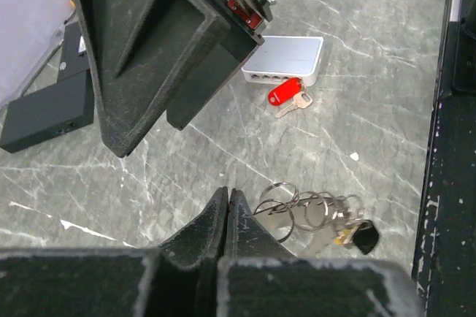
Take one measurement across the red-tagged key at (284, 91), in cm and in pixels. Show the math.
Real span ≈ 4.9 cm
Endpoints: (268, 102), (300, 81)
Span in the image = √((300 - 268)² + (102 - 81)²) = 38 px
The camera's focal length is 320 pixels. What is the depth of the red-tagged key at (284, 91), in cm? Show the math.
Depth = focal length · real span / span in the image = 320 · 4.9 / 38 = 41.3 cm
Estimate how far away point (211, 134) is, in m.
0.431
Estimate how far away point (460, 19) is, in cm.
39.9
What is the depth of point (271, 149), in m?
0.395
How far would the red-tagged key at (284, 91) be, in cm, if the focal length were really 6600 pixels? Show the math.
Depth = focal length · real span / span in the image = 6600 · 4.9 / 38 = 851.1 cm
